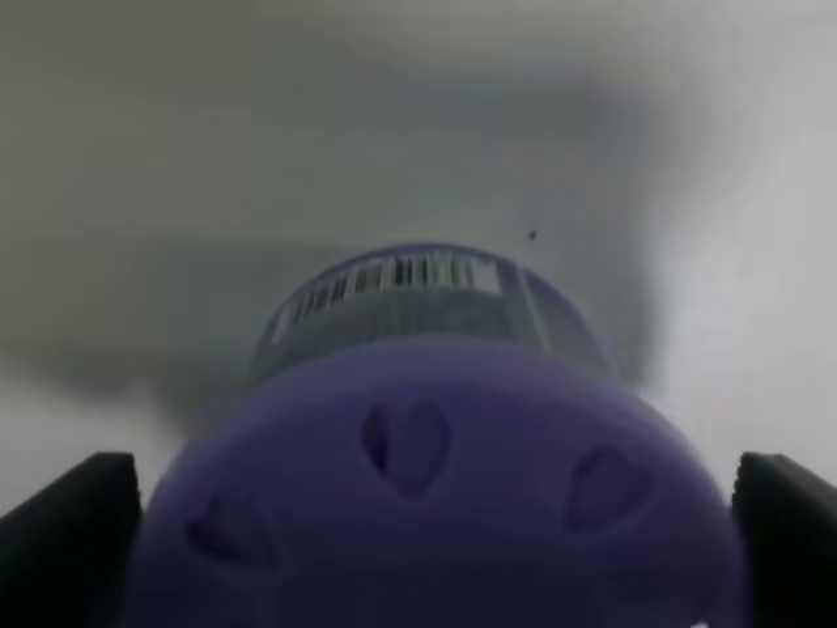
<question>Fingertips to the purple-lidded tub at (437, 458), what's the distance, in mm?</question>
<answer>38 millimetres</answer>
